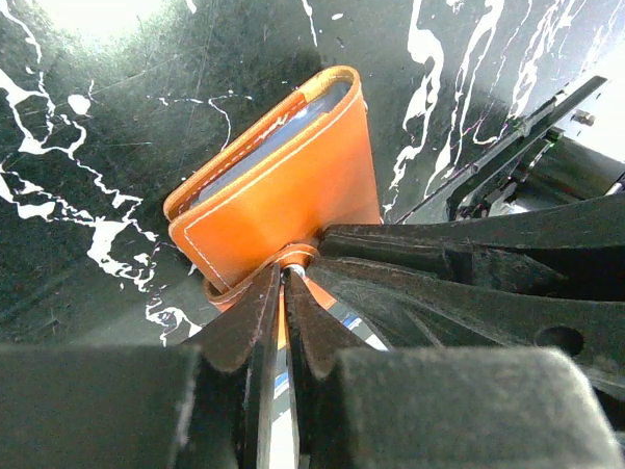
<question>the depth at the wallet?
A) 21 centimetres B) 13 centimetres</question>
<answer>B) 13 centimetres</answer>
